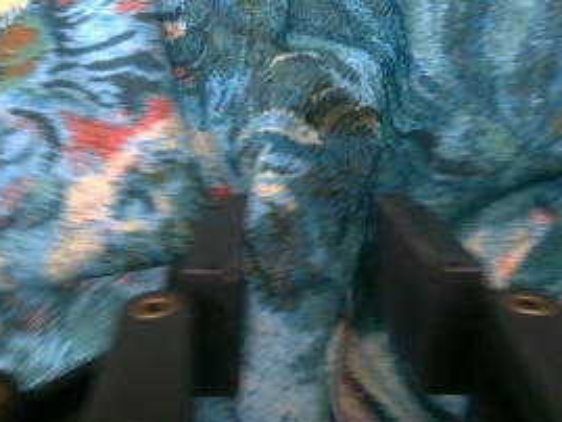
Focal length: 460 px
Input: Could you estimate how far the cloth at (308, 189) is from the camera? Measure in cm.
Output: Relative to the camera, the cloth at (308, 189) sits at a depth of 8.6 cm.
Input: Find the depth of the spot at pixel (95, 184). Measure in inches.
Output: From the lens, the spot at pixel (95, 184) is about 3.8 in away.
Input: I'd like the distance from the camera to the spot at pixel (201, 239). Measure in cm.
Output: The spot at pixel (201, 239) has a depth from the camera of 8.2 cm.
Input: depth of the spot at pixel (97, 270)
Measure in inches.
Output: The spot at pixel (97, 270) has a depth from the camera of 3.6 in.
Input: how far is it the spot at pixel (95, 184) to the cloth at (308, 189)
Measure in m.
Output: Going straight from the spot at pixel (95, 184) to the cloth at (308, 189) covers 0.047 m.
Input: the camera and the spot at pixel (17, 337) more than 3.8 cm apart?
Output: Yes.
